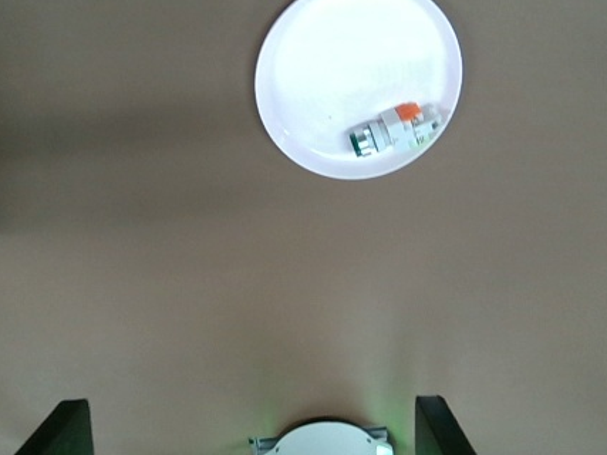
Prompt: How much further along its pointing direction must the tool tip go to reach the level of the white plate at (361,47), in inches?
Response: 13.5 in.

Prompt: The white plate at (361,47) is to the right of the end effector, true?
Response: Yes.

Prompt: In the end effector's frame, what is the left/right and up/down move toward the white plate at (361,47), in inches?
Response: 3.0 in right; 6.4 in up.

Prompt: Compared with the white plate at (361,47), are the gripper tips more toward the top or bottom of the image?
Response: Bottom.

